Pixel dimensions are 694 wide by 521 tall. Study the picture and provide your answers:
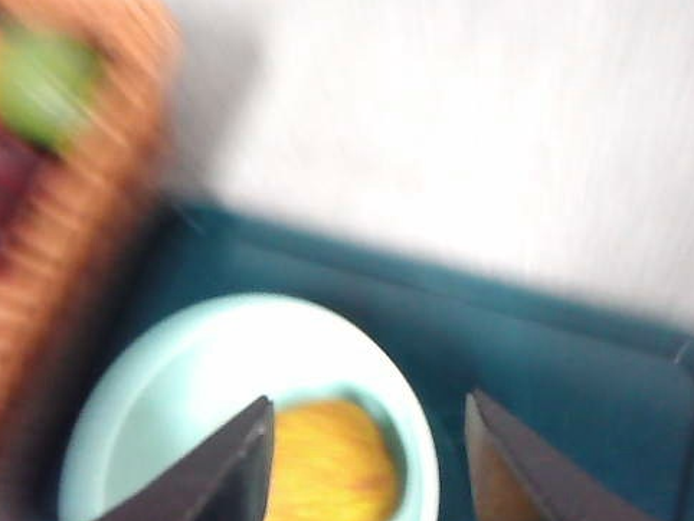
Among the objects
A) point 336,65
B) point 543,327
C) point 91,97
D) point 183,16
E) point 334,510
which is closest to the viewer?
point 334,510

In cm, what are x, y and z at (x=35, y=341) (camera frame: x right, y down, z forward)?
(-13.4, 3.5, 28.4)

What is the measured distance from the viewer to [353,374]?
0.768ft

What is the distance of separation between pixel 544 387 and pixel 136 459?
15.4 centimetres

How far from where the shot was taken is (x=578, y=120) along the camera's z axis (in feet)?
0.94

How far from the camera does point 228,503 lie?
9.4 centimetres

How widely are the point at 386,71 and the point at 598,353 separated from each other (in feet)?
0.54

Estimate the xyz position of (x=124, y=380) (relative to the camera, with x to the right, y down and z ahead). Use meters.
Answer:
(-0.079, 0.043, 0.234)

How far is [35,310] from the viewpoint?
10.63 inches

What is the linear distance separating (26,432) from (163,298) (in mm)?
82

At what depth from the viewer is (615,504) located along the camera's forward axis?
0.08 meters

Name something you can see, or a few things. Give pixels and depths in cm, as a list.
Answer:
- orange-brown fruit (323, 478): 21.7 cm
- bowl (185, 405): 25.2 cm

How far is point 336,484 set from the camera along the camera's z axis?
0.22 metres

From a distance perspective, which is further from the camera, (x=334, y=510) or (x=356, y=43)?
(x=356, y=43)

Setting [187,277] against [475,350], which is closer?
[475,350]

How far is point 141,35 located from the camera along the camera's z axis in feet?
0.88

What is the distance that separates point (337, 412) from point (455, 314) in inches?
2.63

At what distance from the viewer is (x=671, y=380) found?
0.24 m
